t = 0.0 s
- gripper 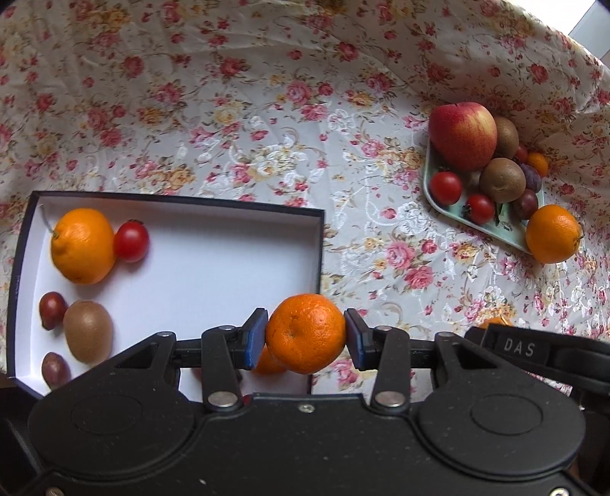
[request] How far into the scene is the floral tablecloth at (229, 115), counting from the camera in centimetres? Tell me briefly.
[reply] The depth is 28 cm.
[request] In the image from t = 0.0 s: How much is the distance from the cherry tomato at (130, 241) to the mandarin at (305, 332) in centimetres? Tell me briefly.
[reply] Best guess: 18 cm.
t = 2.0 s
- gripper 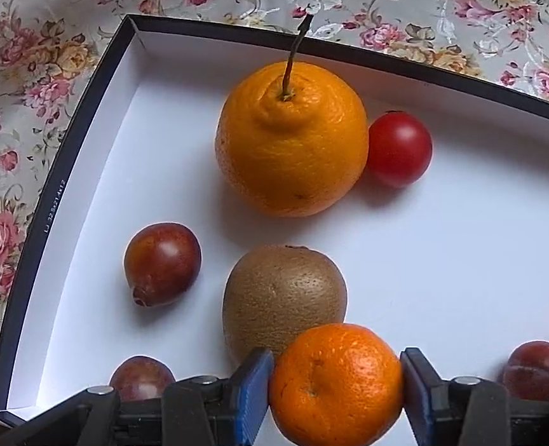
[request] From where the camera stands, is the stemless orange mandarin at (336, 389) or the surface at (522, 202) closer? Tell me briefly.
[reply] It looks like the stemless orange mandarin at (336, 389) is nearer.
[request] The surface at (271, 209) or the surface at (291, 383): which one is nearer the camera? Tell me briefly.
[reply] The surface at (291, 383) is nearer the lens.
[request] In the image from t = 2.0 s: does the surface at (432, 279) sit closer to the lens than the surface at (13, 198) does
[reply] Yes.
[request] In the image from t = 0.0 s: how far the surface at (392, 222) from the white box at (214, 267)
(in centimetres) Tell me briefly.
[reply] Roughly 17 cm in a straight line.
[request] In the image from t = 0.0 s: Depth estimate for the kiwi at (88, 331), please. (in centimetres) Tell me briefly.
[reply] Depth: 18 cm.
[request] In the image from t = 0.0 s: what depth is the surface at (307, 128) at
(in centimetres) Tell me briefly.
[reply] Maybe 28 cm.
